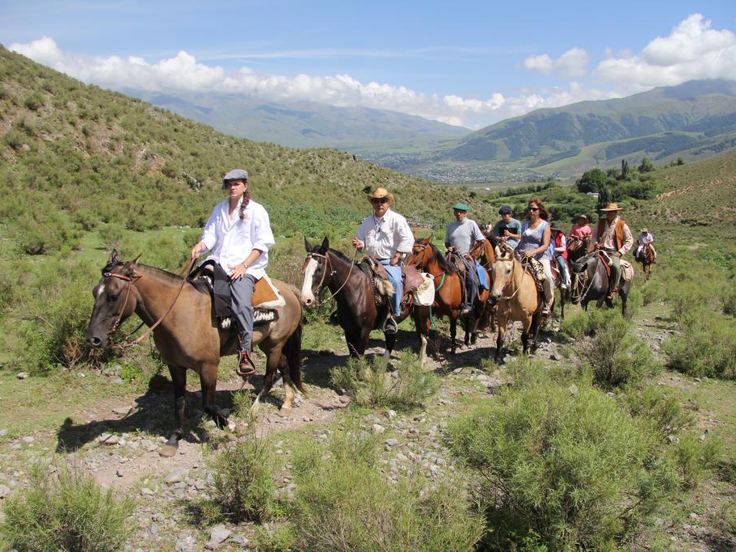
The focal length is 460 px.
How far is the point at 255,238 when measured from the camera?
5679 mm

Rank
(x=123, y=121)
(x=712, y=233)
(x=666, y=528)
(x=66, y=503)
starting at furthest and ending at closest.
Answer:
(x=712, y=233) → (x=123, y=121) → (x=666, y=528) → (x=66, y=503)

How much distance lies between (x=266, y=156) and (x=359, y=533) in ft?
144

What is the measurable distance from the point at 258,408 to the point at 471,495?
3.39 m

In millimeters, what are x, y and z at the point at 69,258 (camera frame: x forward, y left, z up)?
(13143, 8248, 493)

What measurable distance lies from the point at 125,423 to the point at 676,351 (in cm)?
952

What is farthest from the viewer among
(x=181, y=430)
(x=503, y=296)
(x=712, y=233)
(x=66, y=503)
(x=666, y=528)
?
(x=712, y=233)

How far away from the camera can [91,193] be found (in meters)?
22.7

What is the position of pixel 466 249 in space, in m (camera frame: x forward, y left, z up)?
(9.84, -2.11, 0.57)

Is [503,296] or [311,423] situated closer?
[311,423]

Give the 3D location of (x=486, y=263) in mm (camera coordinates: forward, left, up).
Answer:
(9949, -2570, 280)

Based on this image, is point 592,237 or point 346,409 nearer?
point 346,409

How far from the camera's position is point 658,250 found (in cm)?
3055

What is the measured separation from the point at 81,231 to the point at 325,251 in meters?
13.9

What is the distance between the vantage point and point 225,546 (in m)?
4.00

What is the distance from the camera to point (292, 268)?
11618 mm

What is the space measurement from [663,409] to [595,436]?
285 cm

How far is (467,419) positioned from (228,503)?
2.39m

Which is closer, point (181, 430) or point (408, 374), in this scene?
point (181, 430)

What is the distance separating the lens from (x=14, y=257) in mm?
12273

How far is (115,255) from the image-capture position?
192 inches

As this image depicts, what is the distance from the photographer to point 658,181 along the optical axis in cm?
7337

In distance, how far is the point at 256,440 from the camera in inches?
187
